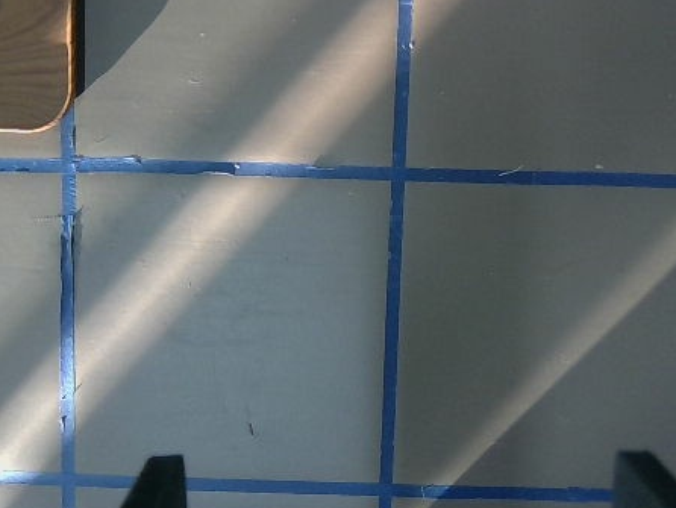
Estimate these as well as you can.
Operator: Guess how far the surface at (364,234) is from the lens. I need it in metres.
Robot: 0.513
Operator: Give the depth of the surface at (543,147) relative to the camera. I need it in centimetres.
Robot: 50.2
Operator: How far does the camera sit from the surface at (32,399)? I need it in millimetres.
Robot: 535
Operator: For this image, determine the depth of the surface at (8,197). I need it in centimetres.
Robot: 51.3
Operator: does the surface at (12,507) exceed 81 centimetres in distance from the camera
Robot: No
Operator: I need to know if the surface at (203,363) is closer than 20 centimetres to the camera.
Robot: No
